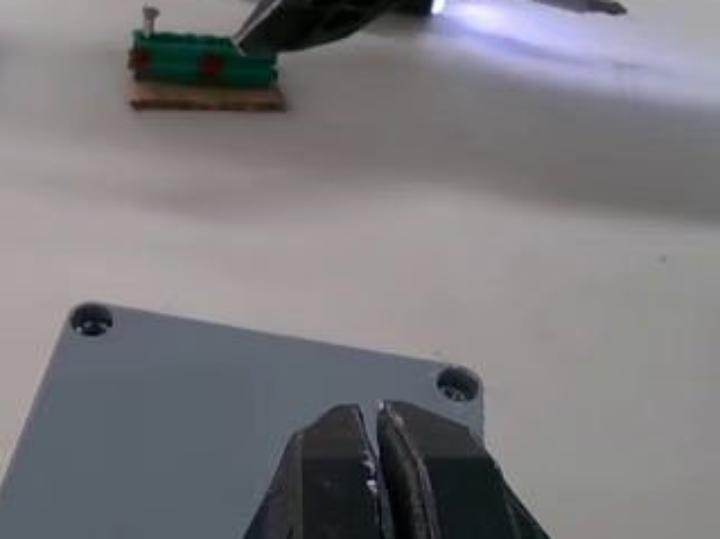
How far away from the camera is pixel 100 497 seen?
0.431 ft

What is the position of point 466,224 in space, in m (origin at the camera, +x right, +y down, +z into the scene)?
(0.032, -0.013, 0.276)

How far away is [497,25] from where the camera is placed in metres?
0.367

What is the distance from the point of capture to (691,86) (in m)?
0.362

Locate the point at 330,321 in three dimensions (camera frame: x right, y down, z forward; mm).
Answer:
(-8, 14, 238)

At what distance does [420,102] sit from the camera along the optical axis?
31.9 cm

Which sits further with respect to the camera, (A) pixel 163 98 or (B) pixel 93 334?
(A) pixel 163 98

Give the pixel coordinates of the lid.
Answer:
(240, 479)

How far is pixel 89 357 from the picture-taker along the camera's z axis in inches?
5.91

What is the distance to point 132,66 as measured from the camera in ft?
0.956

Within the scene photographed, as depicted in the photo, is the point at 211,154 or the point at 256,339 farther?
the point at 211,154

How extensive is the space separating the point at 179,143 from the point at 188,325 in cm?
13.3

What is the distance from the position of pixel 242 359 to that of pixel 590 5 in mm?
277

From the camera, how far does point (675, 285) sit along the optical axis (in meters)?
0.276

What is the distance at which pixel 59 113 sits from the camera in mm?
280

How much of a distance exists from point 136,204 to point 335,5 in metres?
0.080
